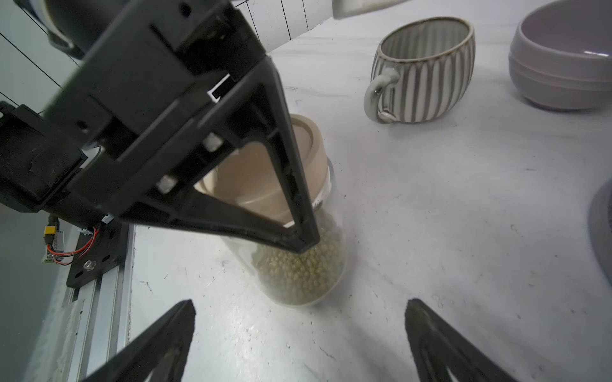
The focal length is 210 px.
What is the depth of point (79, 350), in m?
0.214
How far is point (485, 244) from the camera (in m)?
0.170
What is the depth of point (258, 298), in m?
0.194
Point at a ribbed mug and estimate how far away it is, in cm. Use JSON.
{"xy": [424, 66], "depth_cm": 20.3}
